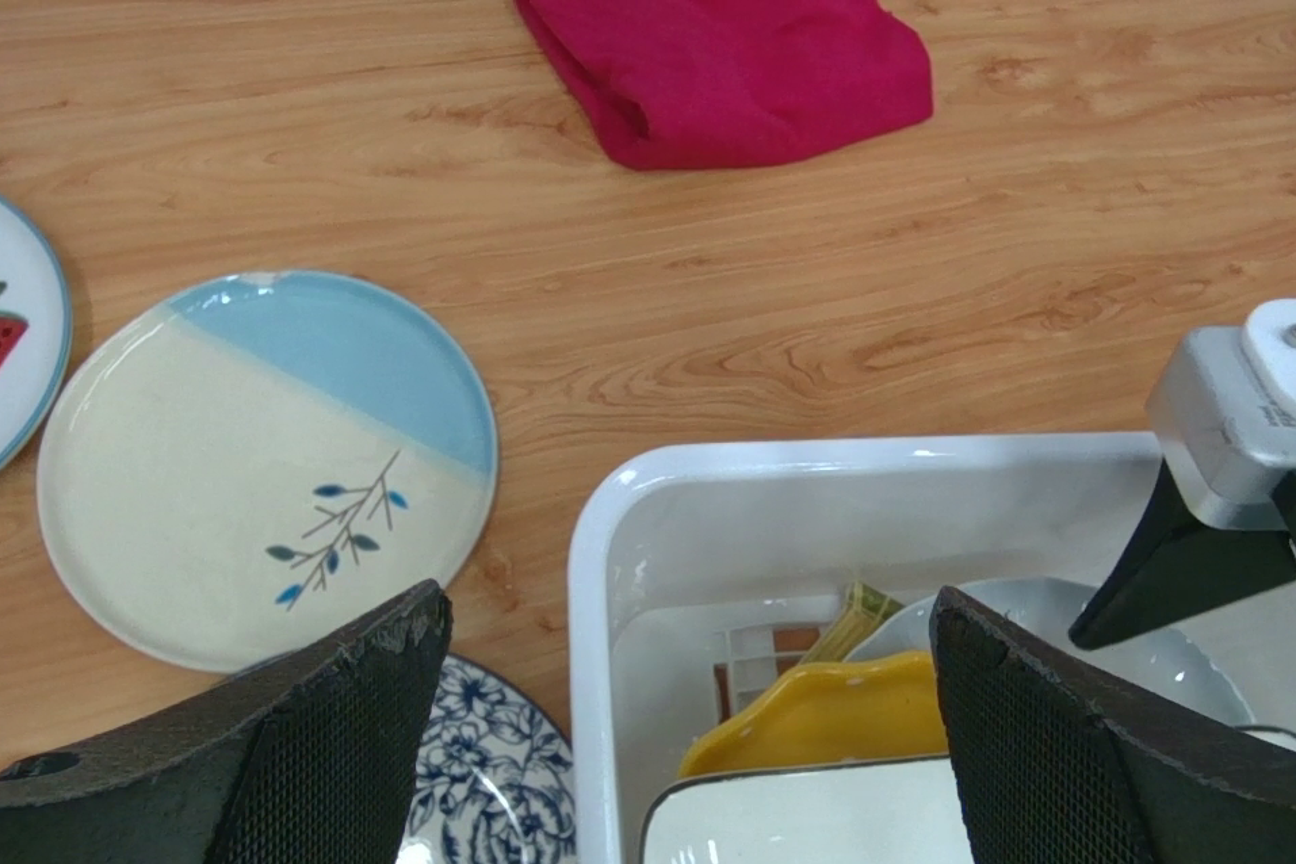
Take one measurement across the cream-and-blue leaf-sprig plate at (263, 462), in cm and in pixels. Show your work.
Real size ≈ 21.0 cm
Opposite edges: (48, 551), (476, 370)
Size in pixels = sqrt((476 - 48)^2 + (551 - 370)^2) = 465 px
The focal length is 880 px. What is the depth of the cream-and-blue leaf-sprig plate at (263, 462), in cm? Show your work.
Depth = focal length * real size / size in pixels = 880 * 21.0 / 465 = 39.7 cm
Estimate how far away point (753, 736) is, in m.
0.33
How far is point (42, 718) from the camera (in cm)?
38.1
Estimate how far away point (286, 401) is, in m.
0.44
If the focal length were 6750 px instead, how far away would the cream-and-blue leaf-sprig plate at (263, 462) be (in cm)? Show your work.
Depth = focal length * real size / size in pixels = 6750 * 21.0 / 465 = 304.8 cm
